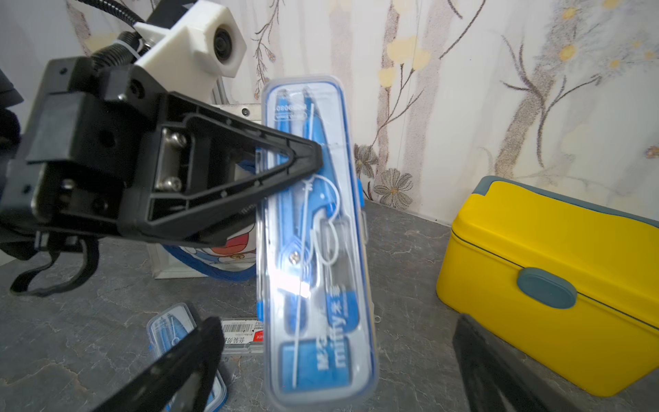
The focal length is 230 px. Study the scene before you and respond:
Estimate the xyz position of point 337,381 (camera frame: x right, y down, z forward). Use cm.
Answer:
(0.1, 7.6, 10.4)

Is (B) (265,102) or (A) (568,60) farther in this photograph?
(A) (568,60)

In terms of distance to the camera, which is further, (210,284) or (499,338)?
(210,284)

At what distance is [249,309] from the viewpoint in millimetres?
360

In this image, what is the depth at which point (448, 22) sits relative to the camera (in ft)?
1.313

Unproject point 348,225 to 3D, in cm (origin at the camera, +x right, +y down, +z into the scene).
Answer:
(0.7, 1.2, 11.8)

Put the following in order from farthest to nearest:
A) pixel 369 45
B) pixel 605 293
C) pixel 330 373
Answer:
pixel 369 45 > pixel 605 293 > pixel 330 373

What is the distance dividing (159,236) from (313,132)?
0.086 metres

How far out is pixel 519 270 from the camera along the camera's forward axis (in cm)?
25.3

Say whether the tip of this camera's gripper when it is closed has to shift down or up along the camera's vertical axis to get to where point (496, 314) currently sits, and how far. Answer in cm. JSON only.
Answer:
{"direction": "down", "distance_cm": 8.4}

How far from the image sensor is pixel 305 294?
112mm

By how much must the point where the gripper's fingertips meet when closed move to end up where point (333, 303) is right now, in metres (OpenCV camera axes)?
(-0.001, -0.005, 0.016)

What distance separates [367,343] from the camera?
0.108m

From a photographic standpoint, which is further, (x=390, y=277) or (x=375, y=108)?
(x=375, y=108)

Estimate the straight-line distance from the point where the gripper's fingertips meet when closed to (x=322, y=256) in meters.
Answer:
0.032

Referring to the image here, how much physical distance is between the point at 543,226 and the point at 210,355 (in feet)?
1.127

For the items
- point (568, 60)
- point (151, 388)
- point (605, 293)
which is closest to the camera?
point (151, 388)

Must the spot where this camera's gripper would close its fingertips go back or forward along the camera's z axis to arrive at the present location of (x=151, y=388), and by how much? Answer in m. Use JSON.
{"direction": "back", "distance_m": 0.032}

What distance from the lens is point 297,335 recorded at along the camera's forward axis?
0.108m

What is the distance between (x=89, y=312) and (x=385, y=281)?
0.471m

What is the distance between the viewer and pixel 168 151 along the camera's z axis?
107 millimetres

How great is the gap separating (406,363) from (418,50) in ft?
1.596

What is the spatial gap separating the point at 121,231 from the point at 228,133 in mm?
60

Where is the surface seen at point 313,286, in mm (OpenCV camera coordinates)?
(-10, 39, 112)

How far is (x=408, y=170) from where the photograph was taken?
538 mm

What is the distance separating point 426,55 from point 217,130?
0.452 metres

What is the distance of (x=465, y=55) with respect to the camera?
0.405m
